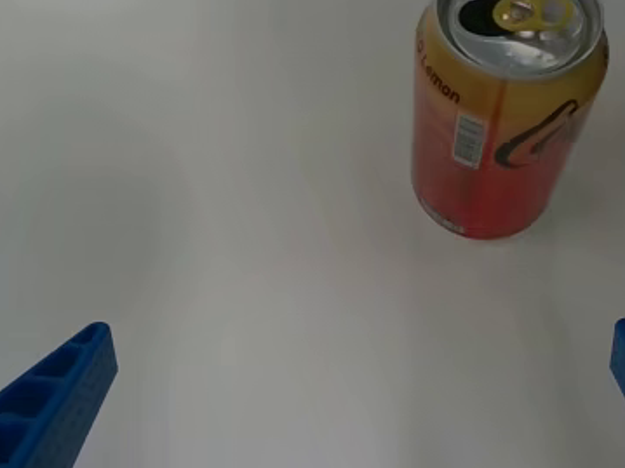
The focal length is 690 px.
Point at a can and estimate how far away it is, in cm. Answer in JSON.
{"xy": [502, 70], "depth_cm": 21.6}
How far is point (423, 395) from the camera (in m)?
0.284
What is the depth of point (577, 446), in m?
0.272
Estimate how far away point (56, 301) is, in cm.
31.1
